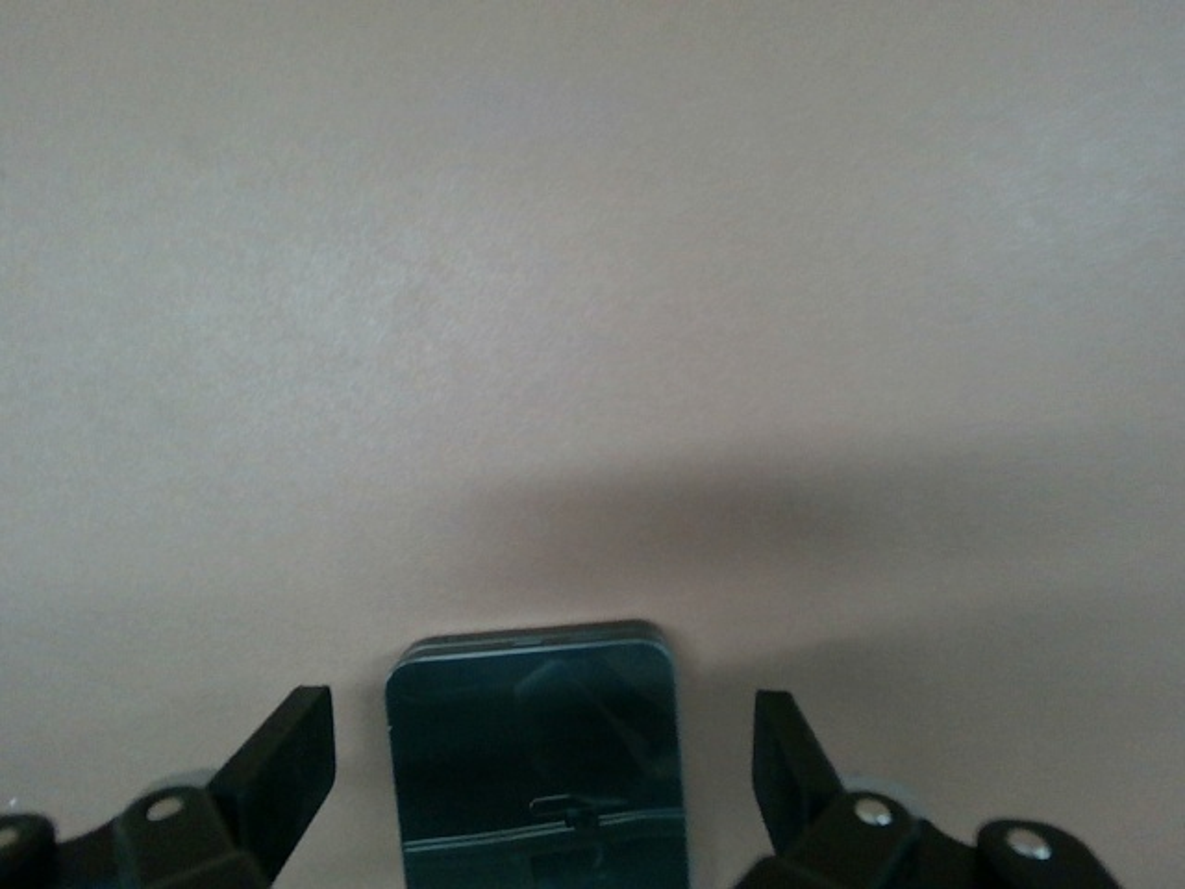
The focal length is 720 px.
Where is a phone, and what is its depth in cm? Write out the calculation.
Position in the image: (537, 736)
Edges: (395, 773), (677, 753)
Size in the image = sqrt((677 - 395)**2 + (773 - 753)**2) = 283 px
True size ~ 6.9 cm
Depth = focal length * true size / size in the image = 720 * 6.9 / 283 = 17.6 cm
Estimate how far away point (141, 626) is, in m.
0.187
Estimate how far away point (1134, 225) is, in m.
0.187
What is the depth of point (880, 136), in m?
0.185
